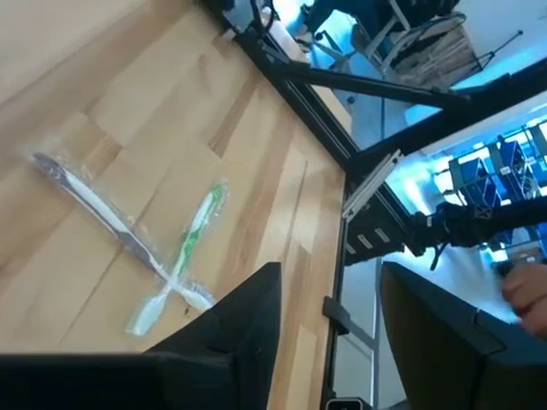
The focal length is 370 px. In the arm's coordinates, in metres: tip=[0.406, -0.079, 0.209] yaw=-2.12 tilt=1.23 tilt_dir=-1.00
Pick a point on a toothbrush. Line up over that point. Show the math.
Toothbrush: pixel (153, 308)
Spot straight below the gripper: (40, 382)
Gap right in the image ~ 0.058 m
Gap up in the image ~ 0.066 m
Image right, in the arm's axes = (cos(yaw), sin(yaw)) = (cos(-2.12), sin(-2.12)) = (-0.522, -0.853)
Image up, in the arm's axes = (-sin(yaw), cos(yaw)) = (0.853, -0.522)
Move = gap right * image right + gap up * image up = 0.058 * (-0.522, -0.853) + 0.066 * (0.853, -0.522) = (0.026, -0.084) m
Goal = tip + move = (0.406, -0.079) + (0.026, -0.084) = (0.432, -0.163) m
Length of the move = sqrt(0.026**2 + (-0.084)**2) = 0.088 m
Lined up already (within 0.02 m)? 0.088 >= 0.02, so no
